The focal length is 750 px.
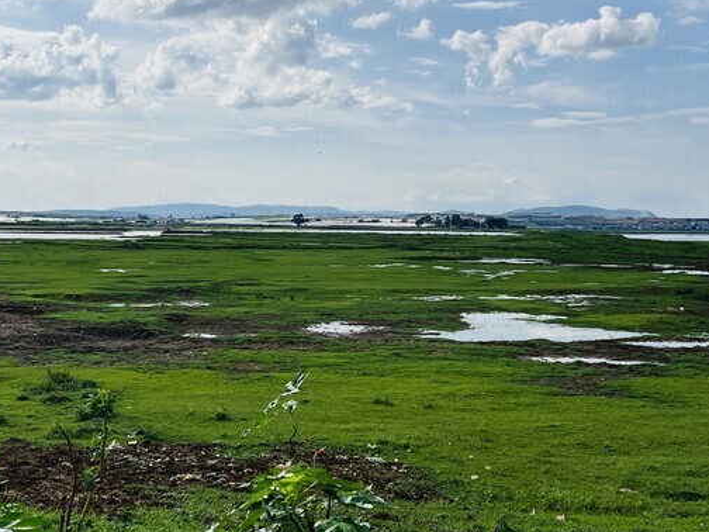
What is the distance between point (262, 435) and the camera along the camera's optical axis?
19797 mm

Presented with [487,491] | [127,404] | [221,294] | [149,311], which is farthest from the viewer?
[221,294]

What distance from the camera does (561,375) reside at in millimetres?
29812

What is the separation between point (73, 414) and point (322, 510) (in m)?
17.9

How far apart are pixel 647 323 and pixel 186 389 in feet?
95.9

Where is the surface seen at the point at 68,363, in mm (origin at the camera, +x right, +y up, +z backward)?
(-11234, -3823, -31182)

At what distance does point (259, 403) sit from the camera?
939 inches

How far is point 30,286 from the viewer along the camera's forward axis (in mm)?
59736

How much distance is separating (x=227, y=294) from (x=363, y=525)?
53213 mm

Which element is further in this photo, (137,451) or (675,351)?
(675,351)

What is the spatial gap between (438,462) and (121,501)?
7.12m

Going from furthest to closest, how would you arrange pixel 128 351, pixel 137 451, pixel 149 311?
pixel 149 311 → pixel 128 351 → pixel 137 451

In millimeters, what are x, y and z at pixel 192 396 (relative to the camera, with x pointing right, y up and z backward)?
(-5153, -4154, -25064)

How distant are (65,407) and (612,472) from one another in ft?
50.7

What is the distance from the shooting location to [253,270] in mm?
75903

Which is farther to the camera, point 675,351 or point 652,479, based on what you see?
point 675,351

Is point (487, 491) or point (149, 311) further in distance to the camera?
point (149, 311)

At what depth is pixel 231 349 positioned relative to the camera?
3466cm

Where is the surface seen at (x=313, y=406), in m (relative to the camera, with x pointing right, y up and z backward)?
(-1.24, -4.36, -24.08)

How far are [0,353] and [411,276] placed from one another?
42971mm

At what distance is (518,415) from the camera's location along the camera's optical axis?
22.8m

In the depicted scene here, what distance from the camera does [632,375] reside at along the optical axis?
29.5 metres

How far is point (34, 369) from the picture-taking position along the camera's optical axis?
29.4m
